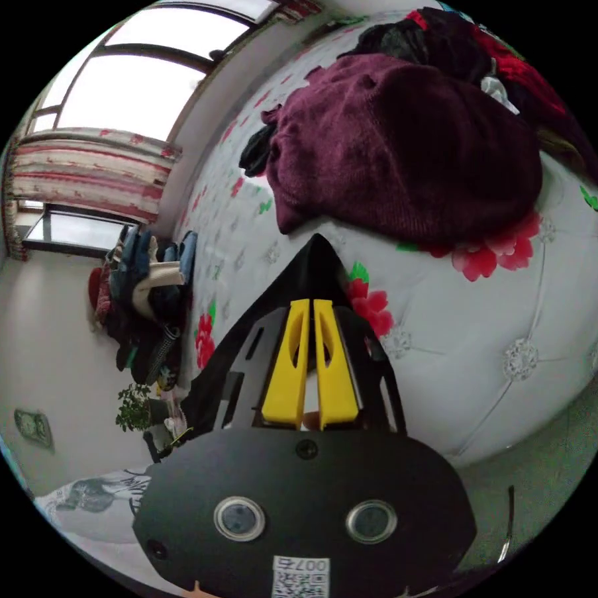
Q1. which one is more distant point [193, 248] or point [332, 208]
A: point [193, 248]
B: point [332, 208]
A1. A

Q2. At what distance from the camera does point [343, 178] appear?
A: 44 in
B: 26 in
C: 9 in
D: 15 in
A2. C

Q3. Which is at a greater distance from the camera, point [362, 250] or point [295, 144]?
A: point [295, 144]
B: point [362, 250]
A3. A

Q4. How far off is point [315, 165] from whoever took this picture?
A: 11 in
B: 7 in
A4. A

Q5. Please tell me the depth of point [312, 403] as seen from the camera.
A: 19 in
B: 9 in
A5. B

